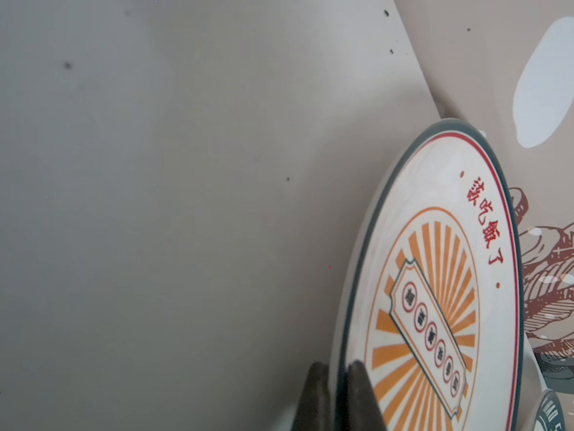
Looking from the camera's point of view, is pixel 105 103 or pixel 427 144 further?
pixel 427 144

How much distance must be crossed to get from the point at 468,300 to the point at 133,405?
0.156 metres

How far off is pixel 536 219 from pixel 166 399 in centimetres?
22.7

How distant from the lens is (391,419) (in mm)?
120

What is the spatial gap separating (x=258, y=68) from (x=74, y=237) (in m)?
0.057

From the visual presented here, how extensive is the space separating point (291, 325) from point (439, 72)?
0.462 ft

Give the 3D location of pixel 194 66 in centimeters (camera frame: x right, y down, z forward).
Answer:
(-2.1, -3.3, 8.0)

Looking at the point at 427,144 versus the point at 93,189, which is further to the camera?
the point at 427,144

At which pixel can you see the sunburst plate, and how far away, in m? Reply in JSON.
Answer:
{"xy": [435, 310], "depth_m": 0.141}

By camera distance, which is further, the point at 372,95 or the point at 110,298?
the point at 372,95

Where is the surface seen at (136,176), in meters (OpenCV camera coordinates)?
(-0.031, -0.008, 0.073)

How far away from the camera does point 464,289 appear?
16.2 centimetres

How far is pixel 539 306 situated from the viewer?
259 millimetres

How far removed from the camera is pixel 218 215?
0.085 meters

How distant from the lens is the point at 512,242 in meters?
0.184

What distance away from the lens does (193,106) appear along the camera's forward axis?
0.263ft

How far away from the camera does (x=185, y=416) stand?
0.081 meters

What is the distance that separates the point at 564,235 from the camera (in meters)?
0.195
